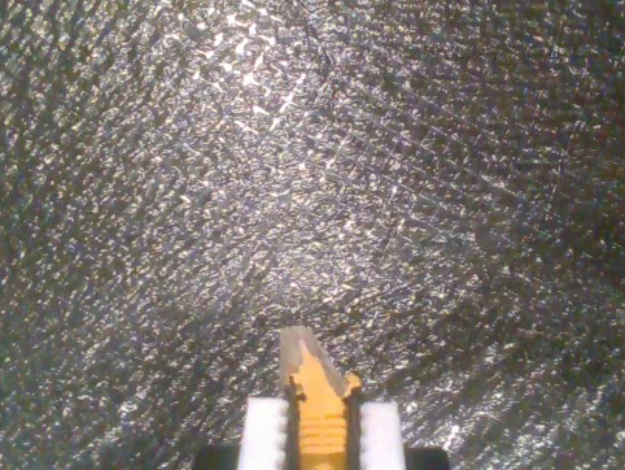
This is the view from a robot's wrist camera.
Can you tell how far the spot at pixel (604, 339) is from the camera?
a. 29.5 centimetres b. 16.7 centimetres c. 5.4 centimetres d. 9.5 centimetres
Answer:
a. 29.5 centimetres
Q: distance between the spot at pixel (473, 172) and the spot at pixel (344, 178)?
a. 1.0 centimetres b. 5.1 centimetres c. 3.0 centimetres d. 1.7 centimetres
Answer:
b. 5.1 centimetres
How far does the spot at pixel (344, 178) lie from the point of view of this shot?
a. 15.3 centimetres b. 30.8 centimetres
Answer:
b. 30.8 centimetres
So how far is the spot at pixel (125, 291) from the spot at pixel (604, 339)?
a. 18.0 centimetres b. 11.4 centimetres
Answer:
a. 18.0 centimetres
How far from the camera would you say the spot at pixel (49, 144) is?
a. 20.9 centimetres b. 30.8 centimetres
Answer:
b. 30.8 centimetres
